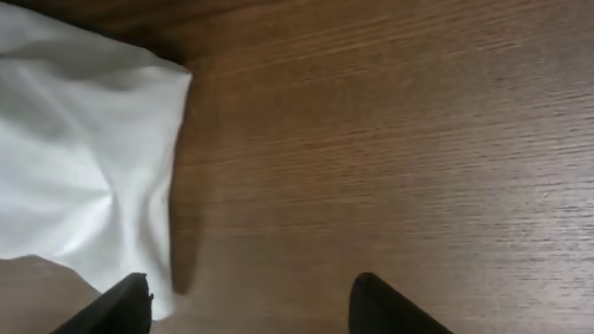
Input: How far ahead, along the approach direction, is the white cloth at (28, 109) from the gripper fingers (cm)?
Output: 12.2
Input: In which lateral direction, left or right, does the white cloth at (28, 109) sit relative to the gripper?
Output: left
